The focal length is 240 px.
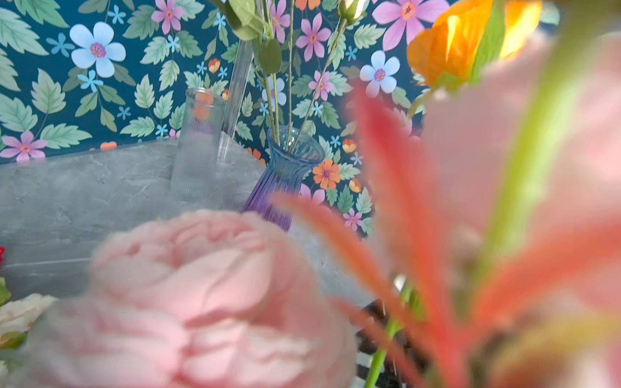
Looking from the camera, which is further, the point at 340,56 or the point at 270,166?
the point at 340,56

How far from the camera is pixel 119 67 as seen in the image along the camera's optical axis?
19.08 inches

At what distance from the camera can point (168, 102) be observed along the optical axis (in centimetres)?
61.1

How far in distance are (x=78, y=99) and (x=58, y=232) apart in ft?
0.83

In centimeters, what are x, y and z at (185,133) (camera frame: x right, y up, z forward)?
(-23.2, 10.4, 44.7)

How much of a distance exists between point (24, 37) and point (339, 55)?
564 mm

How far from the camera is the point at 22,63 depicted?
0.37 meters

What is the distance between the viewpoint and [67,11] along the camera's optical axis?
1.262 feet

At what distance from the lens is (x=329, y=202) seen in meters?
0.74

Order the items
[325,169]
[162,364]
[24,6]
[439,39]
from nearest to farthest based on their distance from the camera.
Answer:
[162,364] → [439,39] → [24,6] → [325,169]

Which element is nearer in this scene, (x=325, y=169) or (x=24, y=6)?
(x=24, y=6)

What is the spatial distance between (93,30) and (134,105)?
0.15 m

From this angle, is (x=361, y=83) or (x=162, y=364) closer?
(x=162, y=364)

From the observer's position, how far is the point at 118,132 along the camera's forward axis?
548 mm

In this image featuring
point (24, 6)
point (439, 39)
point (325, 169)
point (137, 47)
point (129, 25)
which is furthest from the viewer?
point (325, 169)

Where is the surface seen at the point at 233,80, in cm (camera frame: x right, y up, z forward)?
(-23.4, 31.9, 73.7)

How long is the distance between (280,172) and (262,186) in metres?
0.06

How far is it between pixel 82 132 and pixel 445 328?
0.67 meters

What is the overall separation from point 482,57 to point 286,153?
0.882 feet

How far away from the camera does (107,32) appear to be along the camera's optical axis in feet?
1.44

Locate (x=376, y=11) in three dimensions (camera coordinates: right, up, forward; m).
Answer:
(0.140, 0.365, 0.531)

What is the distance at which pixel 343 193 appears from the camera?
70.6 centimetres

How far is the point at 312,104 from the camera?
0.66 m
